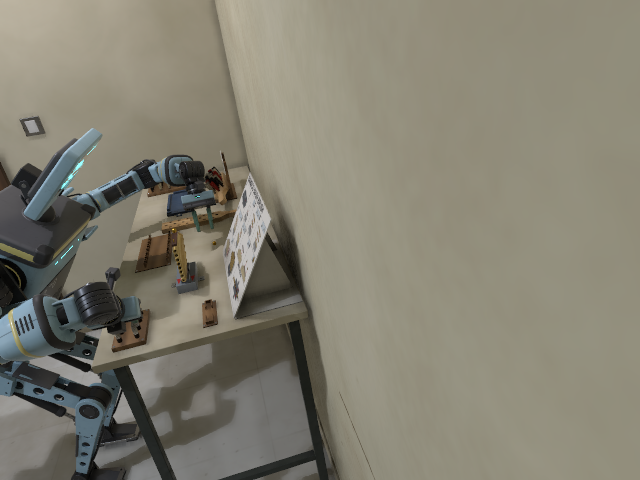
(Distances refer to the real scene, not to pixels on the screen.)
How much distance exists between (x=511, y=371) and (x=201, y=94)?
2.294 meters

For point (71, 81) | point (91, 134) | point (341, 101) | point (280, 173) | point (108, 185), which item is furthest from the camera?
point (71, 81)

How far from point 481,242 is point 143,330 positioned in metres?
1.119

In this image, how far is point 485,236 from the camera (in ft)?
0.895

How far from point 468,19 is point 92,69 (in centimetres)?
231.8

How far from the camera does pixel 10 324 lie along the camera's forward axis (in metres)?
0.860

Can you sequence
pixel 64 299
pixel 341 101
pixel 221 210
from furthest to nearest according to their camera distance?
pixel 221 210, pixel 64 299, pixel 341 101

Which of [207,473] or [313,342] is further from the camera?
[207,473]

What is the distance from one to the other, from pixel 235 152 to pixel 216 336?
148.6 cm

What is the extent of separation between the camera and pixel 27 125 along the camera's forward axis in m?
2.144

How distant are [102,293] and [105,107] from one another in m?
1.620

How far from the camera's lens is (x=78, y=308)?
0.908 metres

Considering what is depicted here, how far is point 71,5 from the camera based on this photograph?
6.592 ft

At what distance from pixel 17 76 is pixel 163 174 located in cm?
104.2

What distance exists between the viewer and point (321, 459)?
1.516 meters

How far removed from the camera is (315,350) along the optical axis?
1.359m

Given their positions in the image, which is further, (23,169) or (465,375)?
(23,169)

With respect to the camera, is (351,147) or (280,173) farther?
(280,173)

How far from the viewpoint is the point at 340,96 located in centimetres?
50.0

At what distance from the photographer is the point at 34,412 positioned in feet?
7.015

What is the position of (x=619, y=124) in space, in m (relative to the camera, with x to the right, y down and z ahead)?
(0.110, -0.042, 0.165)

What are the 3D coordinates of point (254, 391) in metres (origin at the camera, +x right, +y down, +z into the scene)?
(-0.301, 0.696, 2.075)

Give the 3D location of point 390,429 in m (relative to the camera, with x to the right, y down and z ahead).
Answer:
(0.099, 0.267, 0.635)
